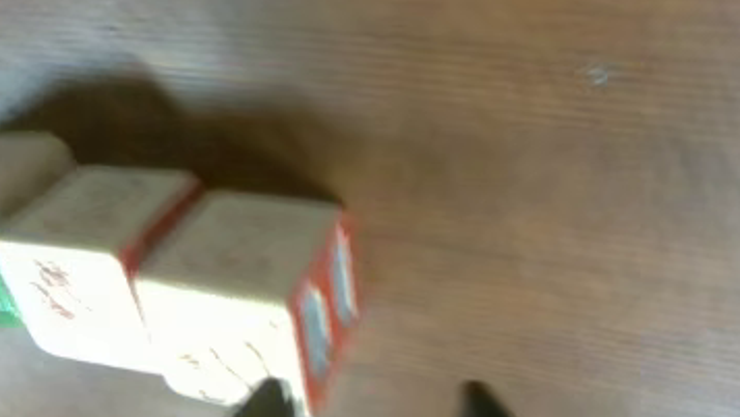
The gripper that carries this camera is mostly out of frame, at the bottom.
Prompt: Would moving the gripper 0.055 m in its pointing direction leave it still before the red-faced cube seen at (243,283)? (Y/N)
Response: N

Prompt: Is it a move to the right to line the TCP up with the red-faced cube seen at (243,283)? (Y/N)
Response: N

